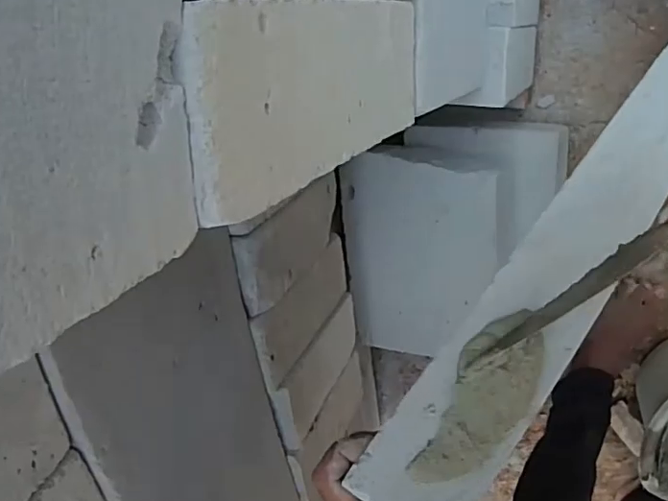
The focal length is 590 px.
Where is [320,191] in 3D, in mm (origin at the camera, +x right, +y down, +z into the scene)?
(-14, -58, 591)

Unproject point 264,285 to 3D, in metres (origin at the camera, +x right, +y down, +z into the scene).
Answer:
(-0.058, 0.029, 0.492)

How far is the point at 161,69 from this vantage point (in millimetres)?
160

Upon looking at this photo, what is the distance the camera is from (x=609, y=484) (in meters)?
0.911

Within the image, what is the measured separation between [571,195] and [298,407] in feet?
1.055

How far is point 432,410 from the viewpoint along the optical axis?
35.3 cm

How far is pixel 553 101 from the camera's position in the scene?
2.325ft

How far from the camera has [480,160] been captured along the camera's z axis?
2.155ft

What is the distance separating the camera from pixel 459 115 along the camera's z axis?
74.9 centimetres

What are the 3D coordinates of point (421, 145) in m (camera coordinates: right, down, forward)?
(0.105, -0.128, 0.713)

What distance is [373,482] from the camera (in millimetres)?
338

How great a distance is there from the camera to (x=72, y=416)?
306 millimetres

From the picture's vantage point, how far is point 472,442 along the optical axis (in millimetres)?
337
